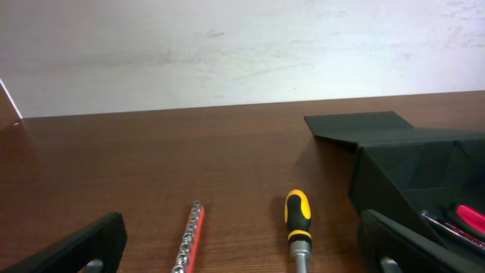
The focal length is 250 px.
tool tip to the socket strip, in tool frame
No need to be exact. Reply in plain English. Shift 6 centimeters left, 14 centimeters down and 12 centimeters forward.
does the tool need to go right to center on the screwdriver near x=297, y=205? Yes
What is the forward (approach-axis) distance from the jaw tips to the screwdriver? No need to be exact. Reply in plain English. 15 centimeters ahead.
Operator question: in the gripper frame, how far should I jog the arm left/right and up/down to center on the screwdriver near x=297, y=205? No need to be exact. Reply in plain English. The sideways and vertical offset from the gripper's axis to the screwdriver near x=297, y=205 is 6 centimeters right and 13 centimeters down.
